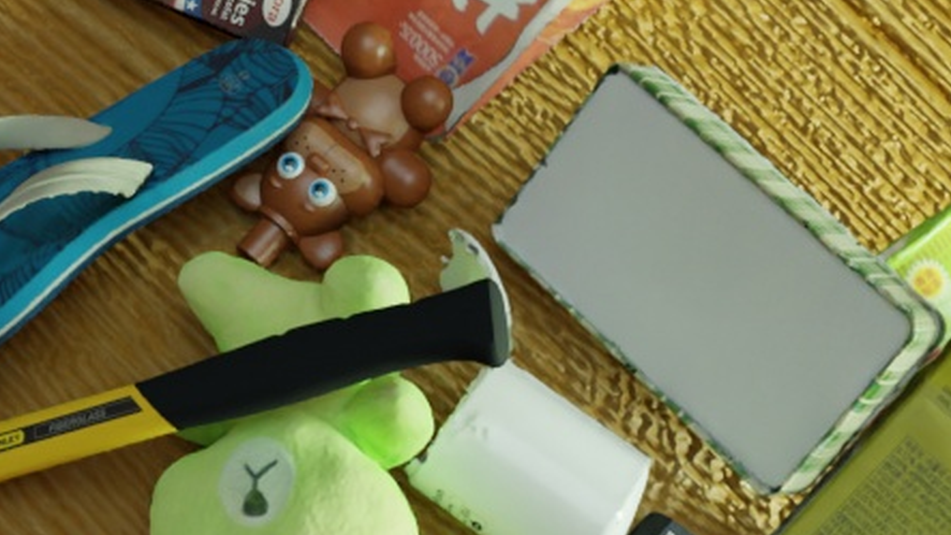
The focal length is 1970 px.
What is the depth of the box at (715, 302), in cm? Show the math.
Endpoints: (560, 134), (869, 423)
Actual size ≈ 20.3 cm
Size in the image = √((869 - 560)² + (423 - 134)²) = 423 px
Depth = focal length × actual size / size in the image = 1970 × 20.3 / 423 = 94.5 cm
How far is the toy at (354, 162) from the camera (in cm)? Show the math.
Endpoints: (393, 45), (238, 251)
Actual size ≈ 12.9 cm
Size in the image = √((393 - 238)² + (251 - 45)²) = 258 px
Depth = focal length × actual size / size in the image = 1970 × 12.9 / 258 = 98.5 cm
